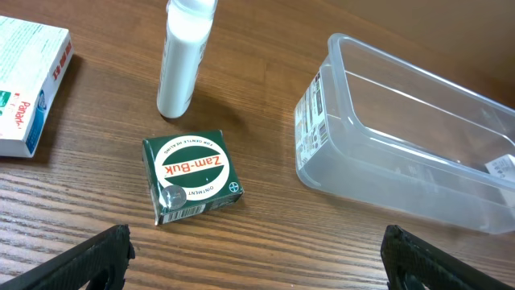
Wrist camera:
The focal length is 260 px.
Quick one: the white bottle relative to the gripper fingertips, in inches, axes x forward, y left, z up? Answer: [3.2, 1.8, 4.9]
